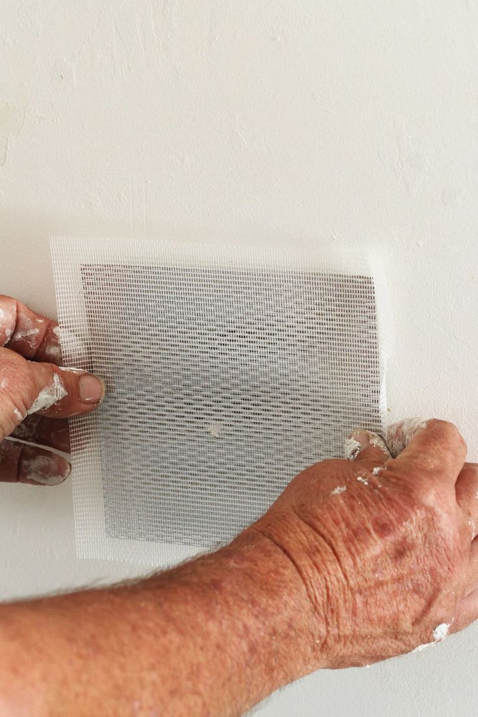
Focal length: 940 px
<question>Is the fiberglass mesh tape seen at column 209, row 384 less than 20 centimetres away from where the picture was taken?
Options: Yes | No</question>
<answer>No</answer>
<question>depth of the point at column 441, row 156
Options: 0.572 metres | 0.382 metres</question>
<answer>0.382 metres</answer>
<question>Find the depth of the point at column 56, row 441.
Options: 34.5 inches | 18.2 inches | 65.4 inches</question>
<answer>18.2 inches</answer>
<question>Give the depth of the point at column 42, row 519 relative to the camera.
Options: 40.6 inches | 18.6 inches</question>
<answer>18.6 inches</answer>
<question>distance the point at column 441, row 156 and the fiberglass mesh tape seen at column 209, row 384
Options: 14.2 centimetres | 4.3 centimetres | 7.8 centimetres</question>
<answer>14.2 centimetres</answer>
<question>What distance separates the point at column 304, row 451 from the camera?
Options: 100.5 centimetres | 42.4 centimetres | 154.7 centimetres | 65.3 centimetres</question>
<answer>42.4 centimetres</answer>
